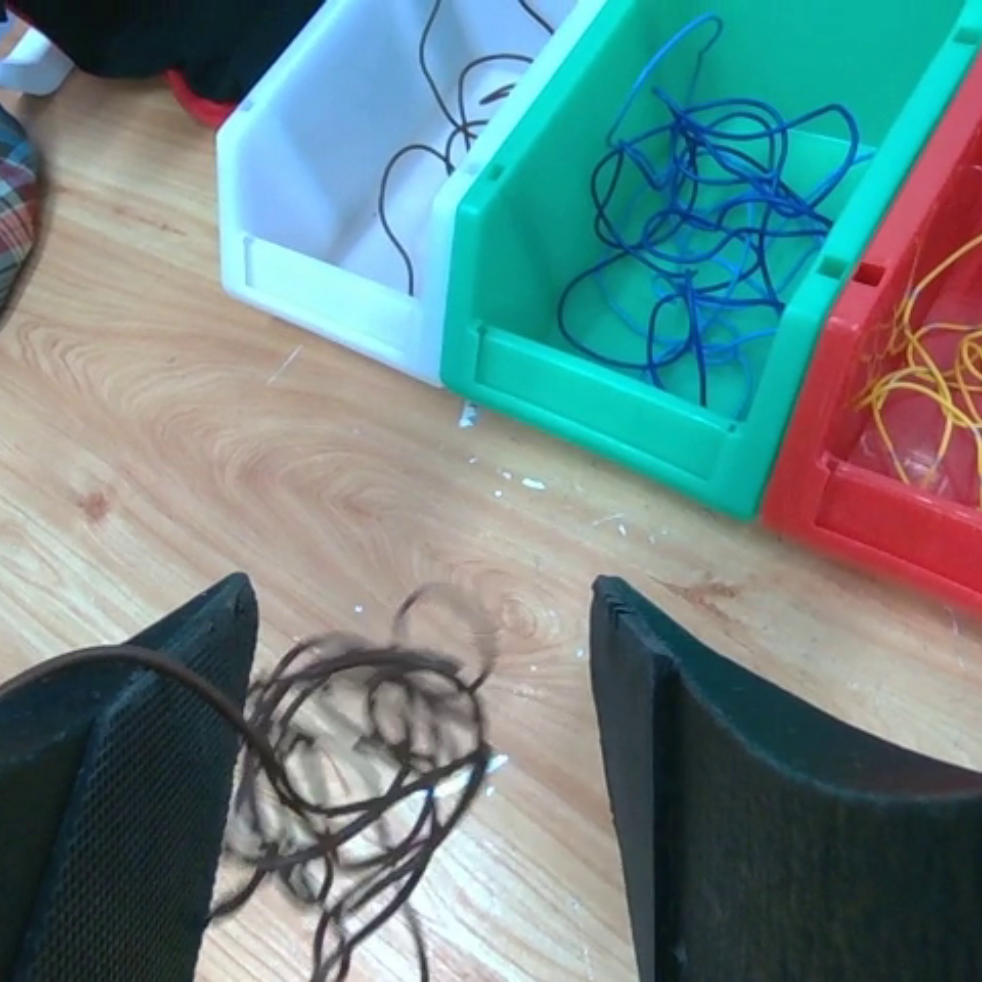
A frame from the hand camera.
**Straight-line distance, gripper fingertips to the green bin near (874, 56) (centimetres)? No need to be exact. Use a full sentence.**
From the fingertips, the distance to the green bin near (874, 56) comes to 27 centimetres.

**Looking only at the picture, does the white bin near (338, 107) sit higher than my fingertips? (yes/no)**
Yes.

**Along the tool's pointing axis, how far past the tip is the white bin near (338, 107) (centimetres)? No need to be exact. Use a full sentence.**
Looking down the gripper's axis, the fingertips are behind the white bin near (338, 107) by 28 centimetres.

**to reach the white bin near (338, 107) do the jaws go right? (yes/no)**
no

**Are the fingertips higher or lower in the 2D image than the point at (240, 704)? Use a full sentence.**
The fingertips are higher in the 2D image.

